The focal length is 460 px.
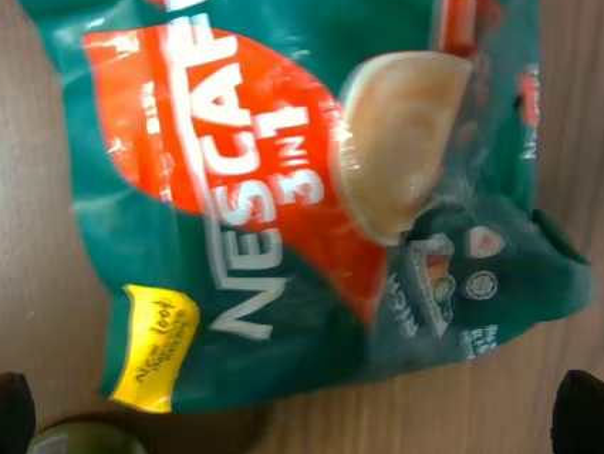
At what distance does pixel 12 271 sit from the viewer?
184 millimetres

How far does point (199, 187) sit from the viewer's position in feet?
0.525

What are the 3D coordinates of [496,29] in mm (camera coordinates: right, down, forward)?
(55, -56, 139)

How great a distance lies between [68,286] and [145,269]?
1.68 inches

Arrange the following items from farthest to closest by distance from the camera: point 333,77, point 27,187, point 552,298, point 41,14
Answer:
point 552,298
point 27,187
point 41,14
point 333,77

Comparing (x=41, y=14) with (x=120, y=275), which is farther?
(x=120, y=275)

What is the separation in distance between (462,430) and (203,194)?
0.242 meters

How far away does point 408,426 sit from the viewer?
285 millimetres

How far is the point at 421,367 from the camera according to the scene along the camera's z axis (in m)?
0.190

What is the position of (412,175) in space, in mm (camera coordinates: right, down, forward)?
(31, -15, 137)

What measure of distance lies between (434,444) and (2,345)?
0.255 m

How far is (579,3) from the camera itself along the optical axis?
261 mm

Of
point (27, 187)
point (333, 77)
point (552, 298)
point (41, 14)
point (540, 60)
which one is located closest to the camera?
point (333, 77)

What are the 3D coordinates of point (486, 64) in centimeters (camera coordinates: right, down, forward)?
(6.2, -5.5, 16.5)

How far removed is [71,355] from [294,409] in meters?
0.121

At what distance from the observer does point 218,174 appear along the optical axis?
0.505 feet

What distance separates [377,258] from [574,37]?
208mm

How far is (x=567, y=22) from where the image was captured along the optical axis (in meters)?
0.262

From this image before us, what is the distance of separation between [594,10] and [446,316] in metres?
0.195

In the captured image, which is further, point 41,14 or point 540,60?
point 540,60

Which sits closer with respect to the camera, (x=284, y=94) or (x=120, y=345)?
(x=284, y=94)

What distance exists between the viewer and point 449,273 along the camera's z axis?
18.6 centimetres

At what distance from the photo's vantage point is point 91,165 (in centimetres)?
16.8
